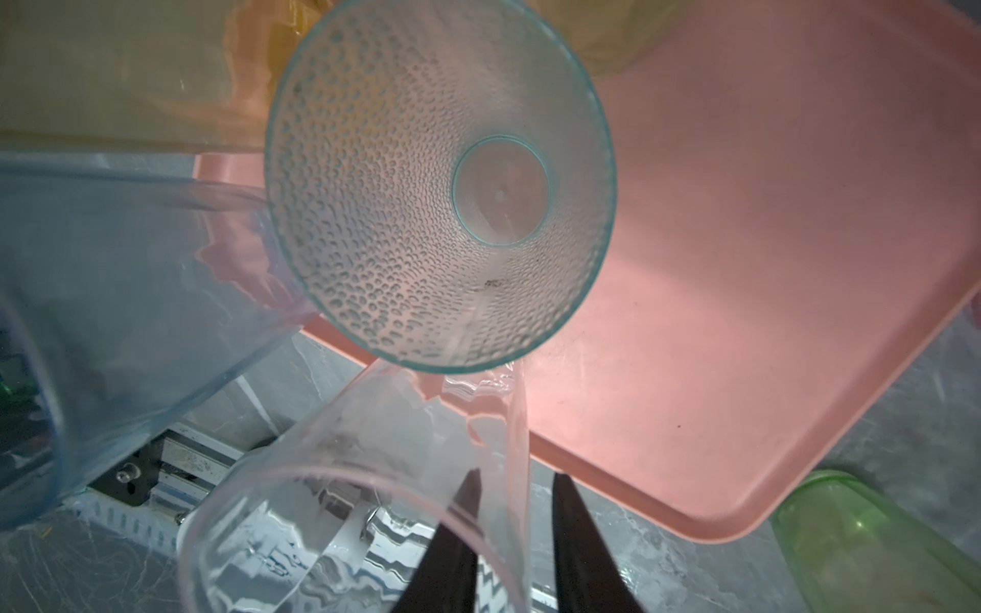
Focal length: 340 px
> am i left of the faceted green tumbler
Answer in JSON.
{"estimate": true}
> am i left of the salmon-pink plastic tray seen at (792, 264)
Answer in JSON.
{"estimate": true}
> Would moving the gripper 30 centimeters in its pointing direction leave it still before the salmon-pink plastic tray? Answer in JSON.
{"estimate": false}
